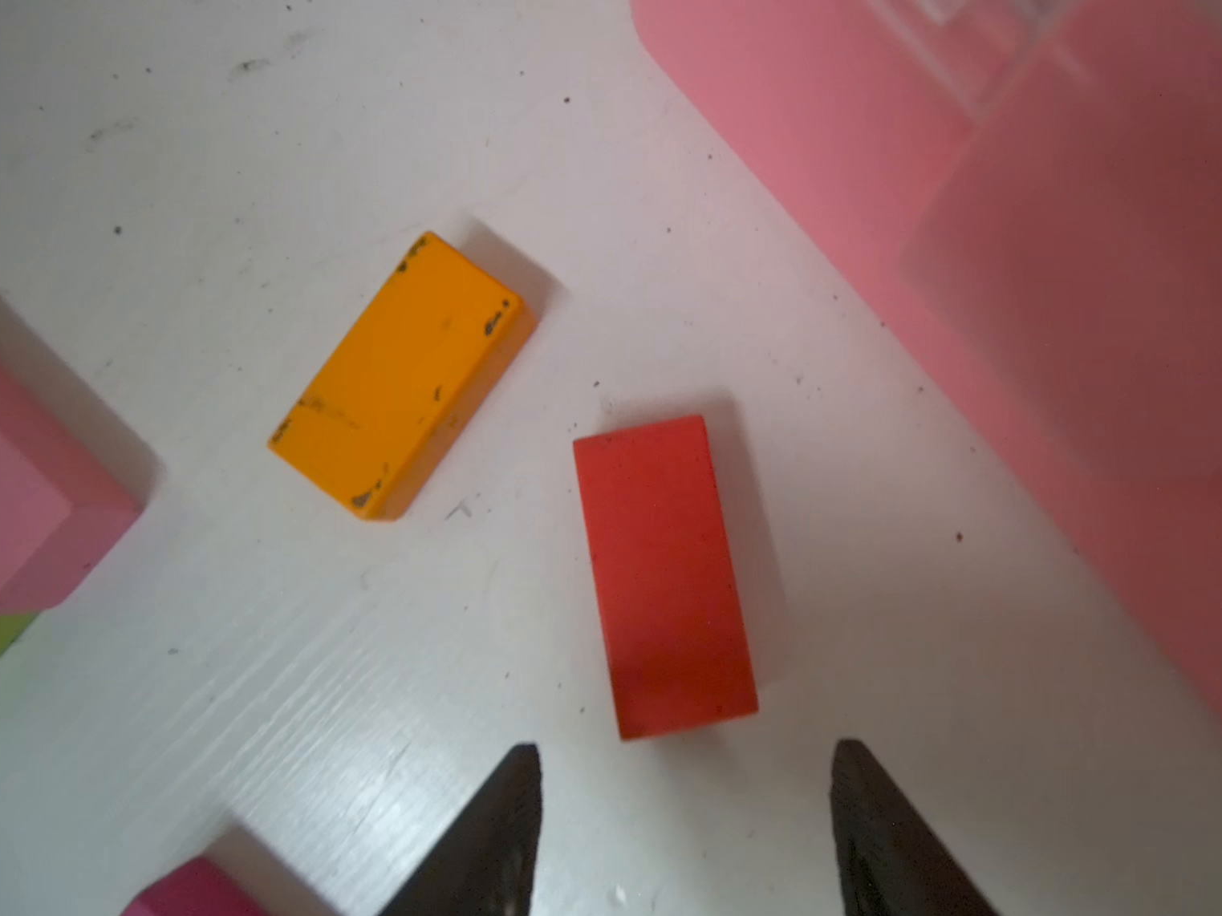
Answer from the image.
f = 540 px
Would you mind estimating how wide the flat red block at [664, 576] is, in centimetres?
approximately 3.0 centimeters
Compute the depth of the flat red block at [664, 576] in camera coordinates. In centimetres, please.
approximately 11.5 centimeters
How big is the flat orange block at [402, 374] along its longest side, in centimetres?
approximately 5.8 centimeters
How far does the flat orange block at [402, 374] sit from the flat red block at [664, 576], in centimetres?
approximately 7.3 centimeters
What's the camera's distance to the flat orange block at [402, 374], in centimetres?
approximately 12.2 centimeters
